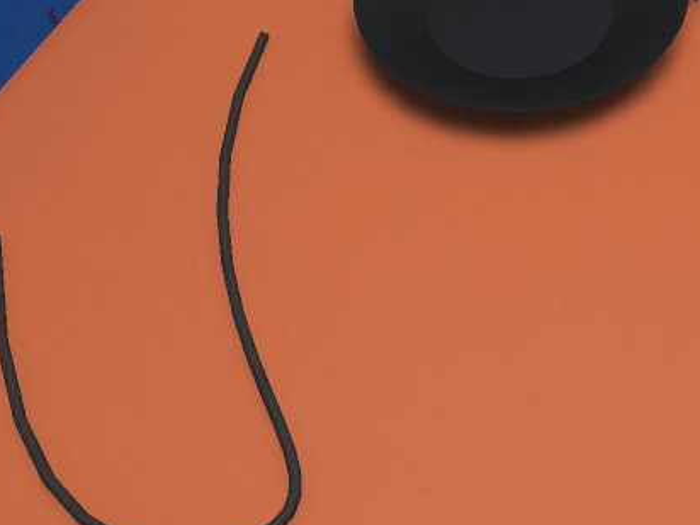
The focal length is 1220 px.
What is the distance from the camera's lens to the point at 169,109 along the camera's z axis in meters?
0.619

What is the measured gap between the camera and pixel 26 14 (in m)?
0.639

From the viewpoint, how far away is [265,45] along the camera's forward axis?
0.634m

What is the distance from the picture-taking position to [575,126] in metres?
0.581

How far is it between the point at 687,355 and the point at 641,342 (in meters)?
0.020

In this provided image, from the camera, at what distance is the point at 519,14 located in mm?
623

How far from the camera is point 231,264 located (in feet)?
1.814

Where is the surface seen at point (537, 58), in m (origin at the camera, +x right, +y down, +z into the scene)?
(0.093, -0.101, 0.603)

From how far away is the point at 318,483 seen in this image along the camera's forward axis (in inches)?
19.28

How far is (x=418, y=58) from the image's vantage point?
0.602m

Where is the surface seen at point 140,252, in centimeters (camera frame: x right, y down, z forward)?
(-9.7, -0.5, 56.9)

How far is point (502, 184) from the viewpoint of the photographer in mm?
566

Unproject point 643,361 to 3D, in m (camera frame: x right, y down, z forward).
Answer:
(0.122, 0.041, 0.504)
